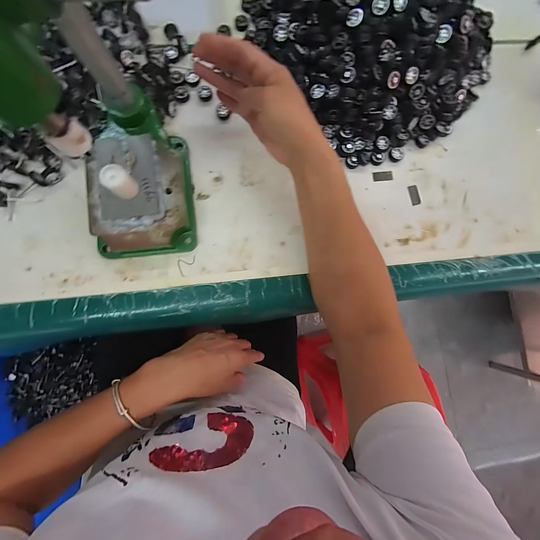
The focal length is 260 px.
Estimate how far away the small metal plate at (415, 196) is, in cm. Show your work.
Endpoints: (411, 185), (417, 205)
Actual size ≈ 2.9 cm
Apparent size = √((417 - 411)² + (205 - 185)²) = 21 px
Depth = focal length × actual size / apparent size = 260 × 2.9 / 21 = 35.9 cm
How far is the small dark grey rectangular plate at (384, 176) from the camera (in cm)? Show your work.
Endpoints: (372, 177), (392, 175)
Actual size ≈ 2.8 cm
Apparent size = √((392 - 372)² + (177 - 175)²) = 20 px
Depth = focal length × actual size / apparent size = 260 × 2.8 / 20 = 36.4 cm
